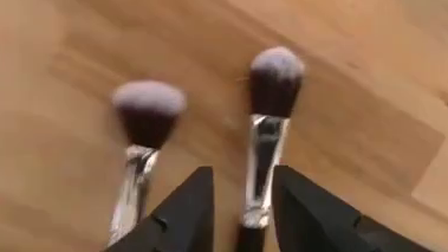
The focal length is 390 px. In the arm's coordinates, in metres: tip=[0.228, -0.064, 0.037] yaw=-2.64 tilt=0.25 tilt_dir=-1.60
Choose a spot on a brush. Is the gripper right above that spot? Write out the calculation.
Brush: pixel (278, 68)
Where the gripper would land: (220, 142)
Gap right in the image: about 0.023 m
Gap up in the image: about 0.031 m
Image right, in the arm's axes = (cos(yaw), sin(yaw)) = (cos(-2.64), sin(-2.64)) = (-0.877, -0.481)
Image up, in the arm's axes = (-sin(yaw), cos(yaw)) = (0.481, -0.877)
Move = gap right * image right + gap up * image up = 0.023 * (-0.877, -0.481) + 0.031 * (0.481, -0.877) = (-0.005, -0.038) m
Target = tip + move = (0.228, -0.064) + (-0.005, -0.038) = (0.223, -0.102) m
Length of the move = sqrt((-0.005)^2 + (-0.038)^2) = 0.038 m
Lined up (within 0.02 m)? 0.038 >= 0.02, so no
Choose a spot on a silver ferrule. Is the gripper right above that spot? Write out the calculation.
Silver ferrule: pixel (267, 126)
Where the gripper would land: (220, 142)
Gap right in the image: about 0.019 m
Gap up in the image: about 0.006 m
Image right, in the arm's axes = (cos(yaw), sin(yaw)) = (cos(-2.64), sin(-2.64)) = (-0.877, -0.481)
Image up, in the arm's axes = (-sin(yaw), cos(yaw)) = (0.481, -0.877)
Move = gap right * image right + gap up * image up = 0.019 * (-0.877, -0.481) + 0.006 * (0.481, -0.877) = (-0.014, -0.014) m
Target = tip + move = (0.228, -0.064) + (-0.014, -0.014) = (0.214, -0.078) m
Length of the move = sqrt((-0.014)^2 + (-0.014)^2) = 0.01980 m
Lined up (within 0.02 m)? 0.01980 < 0.02, so yes
